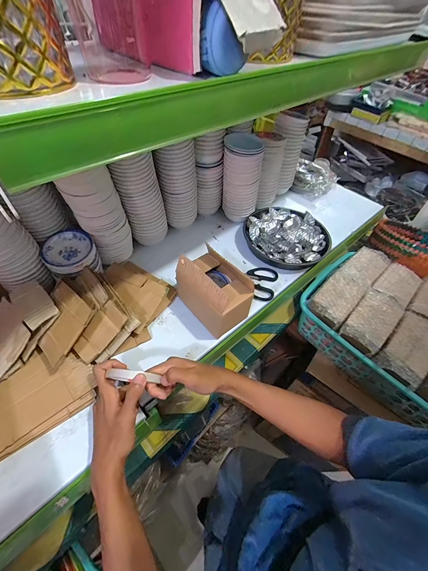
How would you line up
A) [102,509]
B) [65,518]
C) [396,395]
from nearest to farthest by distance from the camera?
[102,509], [65,518], [396,395]

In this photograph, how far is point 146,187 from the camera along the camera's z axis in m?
0.490

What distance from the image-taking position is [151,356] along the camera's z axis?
444mm

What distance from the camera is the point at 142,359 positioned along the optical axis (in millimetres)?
438

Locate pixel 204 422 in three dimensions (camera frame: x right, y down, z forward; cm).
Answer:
(-3.0, 42.4, 76.7)

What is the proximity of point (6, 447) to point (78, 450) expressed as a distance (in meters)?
0.086

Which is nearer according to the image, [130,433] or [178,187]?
[130,433]

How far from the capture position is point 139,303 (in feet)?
1.496

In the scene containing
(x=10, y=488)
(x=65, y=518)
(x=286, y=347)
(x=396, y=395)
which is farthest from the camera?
(x=286, y=347)

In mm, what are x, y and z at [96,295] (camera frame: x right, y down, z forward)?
(-199, 16, 422)

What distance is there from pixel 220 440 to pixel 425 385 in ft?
2.653

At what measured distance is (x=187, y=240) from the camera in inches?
25.29

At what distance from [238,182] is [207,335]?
0.374m

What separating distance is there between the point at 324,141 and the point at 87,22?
7.574 ft

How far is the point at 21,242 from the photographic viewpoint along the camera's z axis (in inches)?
16.68

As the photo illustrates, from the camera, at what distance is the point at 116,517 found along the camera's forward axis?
28.5 cm

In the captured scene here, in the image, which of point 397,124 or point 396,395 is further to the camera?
point 397,124

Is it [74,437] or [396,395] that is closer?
[74,437]

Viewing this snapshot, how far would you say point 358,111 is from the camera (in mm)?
1837

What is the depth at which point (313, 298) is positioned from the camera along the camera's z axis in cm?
60.0

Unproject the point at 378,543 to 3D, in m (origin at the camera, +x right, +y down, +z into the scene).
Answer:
(0.142, 0.224, 0.215)

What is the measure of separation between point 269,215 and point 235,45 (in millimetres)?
433

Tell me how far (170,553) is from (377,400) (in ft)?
4.155
